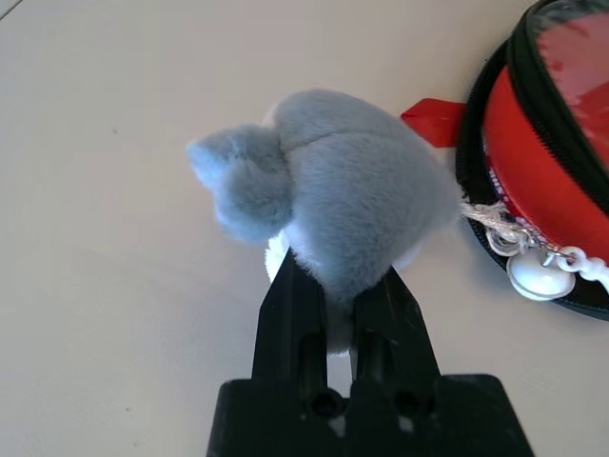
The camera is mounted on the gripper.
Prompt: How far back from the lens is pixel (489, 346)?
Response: 15.0 centimetres.

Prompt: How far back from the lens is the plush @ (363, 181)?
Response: 9.5 centimetres.

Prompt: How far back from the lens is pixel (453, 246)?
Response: 16.7 centimetres.

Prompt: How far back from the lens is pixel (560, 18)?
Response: 19.3 centimetres.

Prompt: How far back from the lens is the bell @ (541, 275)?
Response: 14.4 centimetres.

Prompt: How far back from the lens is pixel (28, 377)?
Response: 15.9 centimetres.

